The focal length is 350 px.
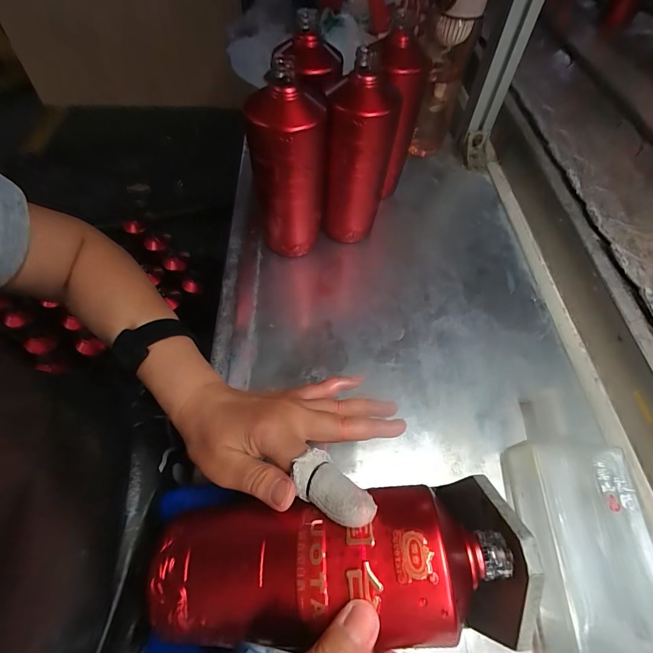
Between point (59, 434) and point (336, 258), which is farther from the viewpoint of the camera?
point (336, 258)

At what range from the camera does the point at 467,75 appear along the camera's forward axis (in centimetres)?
62.3

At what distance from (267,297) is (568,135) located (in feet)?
2.149

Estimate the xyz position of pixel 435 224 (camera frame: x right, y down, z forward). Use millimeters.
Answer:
(168, -157, 536)

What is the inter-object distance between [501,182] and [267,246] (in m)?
0.511

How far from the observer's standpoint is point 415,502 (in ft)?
0.715

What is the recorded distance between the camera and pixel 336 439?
0.856ft

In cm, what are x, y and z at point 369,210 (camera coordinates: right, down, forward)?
(5.7, -15.4, 46.0)

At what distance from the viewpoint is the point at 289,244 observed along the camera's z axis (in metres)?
0.458

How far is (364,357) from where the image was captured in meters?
0.410

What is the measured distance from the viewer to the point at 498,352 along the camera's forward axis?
1.405ft

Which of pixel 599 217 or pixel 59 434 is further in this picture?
pixel 599 217

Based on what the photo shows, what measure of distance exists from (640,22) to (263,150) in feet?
4.477

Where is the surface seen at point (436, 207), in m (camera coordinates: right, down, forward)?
(0.180, -0.194, 0.566)

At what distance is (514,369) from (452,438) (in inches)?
4.83

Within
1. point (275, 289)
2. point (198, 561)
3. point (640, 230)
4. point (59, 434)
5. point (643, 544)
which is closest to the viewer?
point (198, 561)

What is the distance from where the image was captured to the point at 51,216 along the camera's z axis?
331 mm

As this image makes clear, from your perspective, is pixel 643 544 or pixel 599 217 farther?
pixel 599 217

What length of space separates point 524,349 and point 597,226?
0.248 metres

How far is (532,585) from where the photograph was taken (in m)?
0.196

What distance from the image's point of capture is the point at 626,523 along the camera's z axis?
286 mm

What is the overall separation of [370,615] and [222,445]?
0.131 metres

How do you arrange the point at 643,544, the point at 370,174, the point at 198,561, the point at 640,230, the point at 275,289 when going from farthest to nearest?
the point at 640,230 > the point at 275,289 > the point at 370,174 > the point at 643,544 > the point at 198,561
